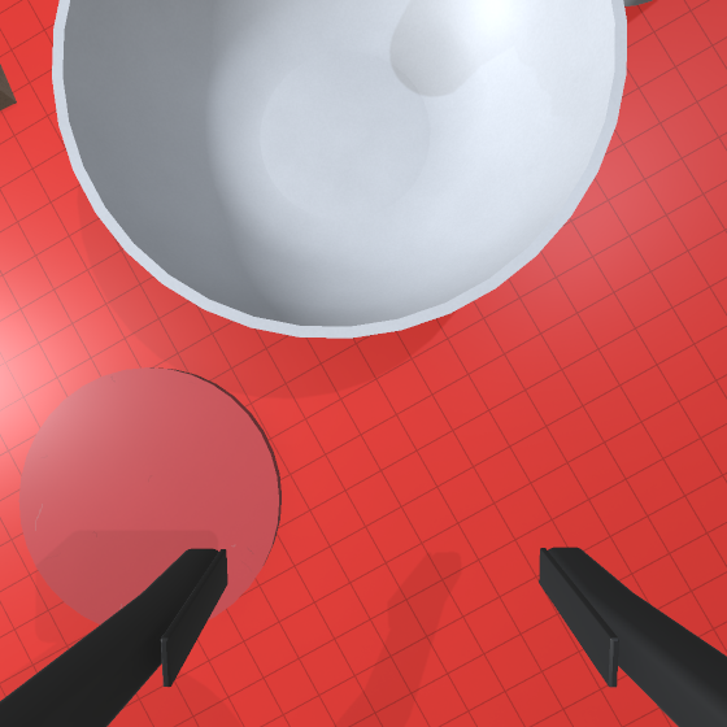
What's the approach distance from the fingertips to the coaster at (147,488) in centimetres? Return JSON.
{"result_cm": 4.4}
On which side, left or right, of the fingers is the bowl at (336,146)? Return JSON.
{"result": "left"}
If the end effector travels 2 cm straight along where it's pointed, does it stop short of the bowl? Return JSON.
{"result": true}
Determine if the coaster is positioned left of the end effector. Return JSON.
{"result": true}
